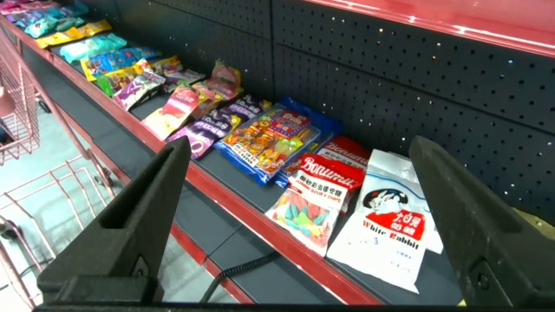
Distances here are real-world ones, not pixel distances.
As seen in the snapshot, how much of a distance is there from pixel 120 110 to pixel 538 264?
872 mm

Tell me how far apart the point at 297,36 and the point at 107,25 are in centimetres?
100.4

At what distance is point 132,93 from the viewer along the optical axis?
798mm

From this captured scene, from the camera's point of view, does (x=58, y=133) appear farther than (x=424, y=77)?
Yes

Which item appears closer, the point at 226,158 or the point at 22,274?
the point at 226,158

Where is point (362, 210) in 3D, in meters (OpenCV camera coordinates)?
(0.141, 0.090, 0.472)

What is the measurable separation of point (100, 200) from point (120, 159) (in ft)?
0.603

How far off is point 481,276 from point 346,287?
402 mm

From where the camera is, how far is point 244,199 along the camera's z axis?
1.809 feet

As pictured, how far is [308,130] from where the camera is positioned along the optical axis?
2.108 ft

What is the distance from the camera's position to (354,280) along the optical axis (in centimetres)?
44.1

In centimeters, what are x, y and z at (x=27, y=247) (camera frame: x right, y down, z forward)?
(-87.4, 32.0, 99.7)

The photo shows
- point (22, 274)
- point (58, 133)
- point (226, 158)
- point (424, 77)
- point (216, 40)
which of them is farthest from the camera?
point (58, 133)

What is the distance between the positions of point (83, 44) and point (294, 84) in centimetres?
83.5

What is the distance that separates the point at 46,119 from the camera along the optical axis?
1.561m

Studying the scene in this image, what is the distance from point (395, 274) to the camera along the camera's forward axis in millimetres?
430

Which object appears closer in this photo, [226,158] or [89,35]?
[226,158]

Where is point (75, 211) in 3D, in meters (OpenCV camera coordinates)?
(-0.792, 0.219, 1.115)

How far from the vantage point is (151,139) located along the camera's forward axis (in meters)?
0.707

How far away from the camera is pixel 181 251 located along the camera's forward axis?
39.65 inches

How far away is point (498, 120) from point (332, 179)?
0.914 ft

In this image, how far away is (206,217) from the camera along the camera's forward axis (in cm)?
98.8

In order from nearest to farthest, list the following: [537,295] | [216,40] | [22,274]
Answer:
[537,295]
[216,40]
[22,274]
